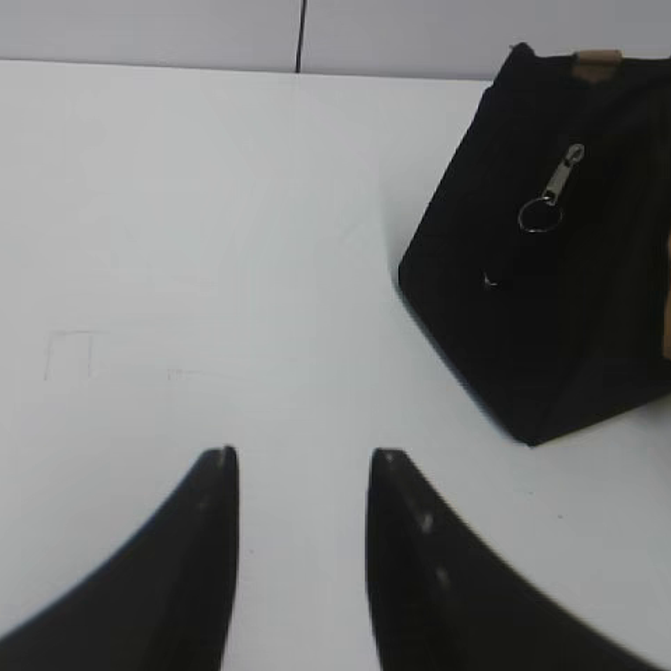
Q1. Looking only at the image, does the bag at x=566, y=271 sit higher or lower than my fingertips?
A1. Higher.

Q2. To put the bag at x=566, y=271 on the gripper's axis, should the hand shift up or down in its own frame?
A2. Down.

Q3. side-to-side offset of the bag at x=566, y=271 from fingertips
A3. 14.1 cm right.

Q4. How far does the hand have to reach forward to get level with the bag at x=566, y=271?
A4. 24.9 cm.

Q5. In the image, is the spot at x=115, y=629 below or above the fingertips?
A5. Below.

